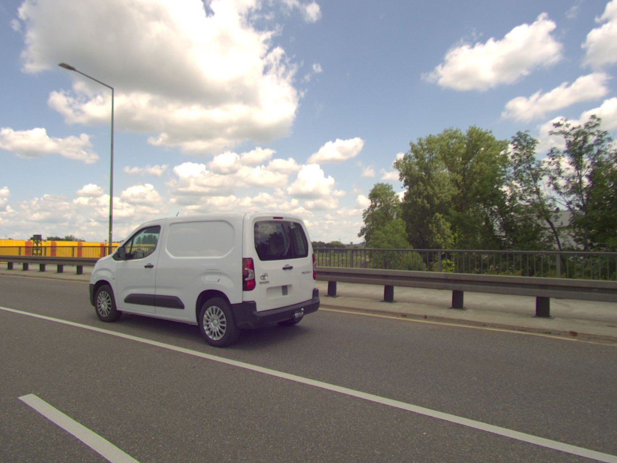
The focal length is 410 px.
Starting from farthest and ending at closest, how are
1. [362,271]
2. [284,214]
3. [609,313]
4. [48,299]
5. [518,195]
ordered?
[518,195]
[48,299]
[609,313]
[362,271]
[284,214]

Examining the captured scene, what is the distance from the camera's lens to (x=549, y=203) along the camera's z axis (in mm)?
34540

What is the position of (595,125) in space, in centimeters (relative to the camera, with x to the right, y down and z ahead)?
(2078, -754, 3167)

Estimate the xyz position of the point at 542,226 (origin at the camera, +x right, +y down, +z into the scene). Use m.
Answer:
(18.66, -0.38, 34.61)

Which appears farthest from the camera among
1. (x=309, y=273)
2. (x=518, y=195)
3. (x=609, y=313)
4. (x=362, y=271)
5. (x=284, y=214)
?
(x=518, y=195)

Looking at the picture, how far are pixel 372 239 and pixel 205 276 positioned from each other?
2332 mm

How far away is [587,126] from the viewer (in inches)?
1280

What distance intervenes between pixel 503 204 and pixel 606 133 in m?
7.93

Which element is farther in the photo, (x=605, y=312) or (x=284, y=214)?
(x=605, y=312)

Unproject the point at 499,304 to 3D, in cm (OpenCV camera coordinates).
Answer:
(373, 139, 843)

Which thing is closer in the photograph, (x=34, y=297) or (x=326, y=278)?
(x=326, y=278)

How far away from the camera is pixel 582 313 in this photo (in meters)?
7.30

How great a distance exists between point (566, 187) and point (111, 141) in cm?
3111

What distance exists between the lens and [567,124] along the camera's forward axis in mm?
34062

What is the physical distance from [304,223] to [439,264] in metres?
6.79

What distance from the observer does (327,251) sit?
15.3ft

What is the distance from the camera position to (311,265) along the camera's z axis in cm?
453

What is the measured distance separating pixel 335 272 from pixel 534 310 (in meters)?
4.97

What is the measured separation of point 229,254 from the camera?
206 inches

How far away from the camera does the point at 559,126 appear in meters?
34.1

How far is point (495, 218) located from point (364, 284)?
37.5m

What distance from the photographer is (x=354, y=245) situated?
201 inches

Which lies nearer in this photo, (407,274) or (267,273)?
(267,273)
